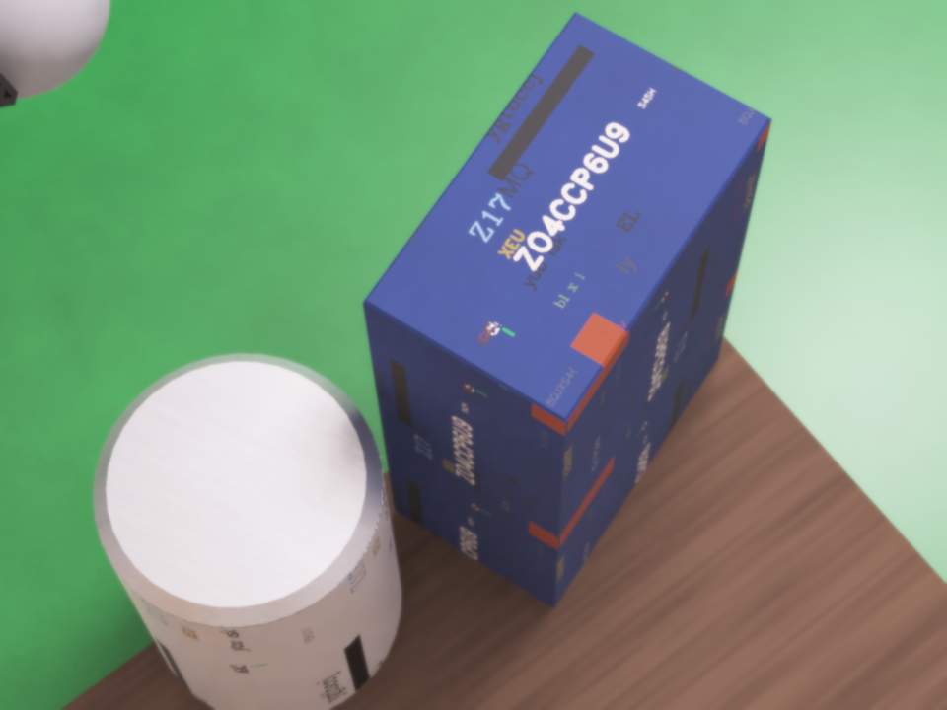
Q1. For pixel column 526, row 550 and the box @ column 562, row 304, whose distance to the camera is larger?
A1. Pixel column 526, row 550

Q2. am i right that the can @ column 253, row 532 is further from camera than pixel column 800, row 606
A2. No

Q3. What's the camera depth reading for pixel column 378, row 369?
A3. 0.560 metres

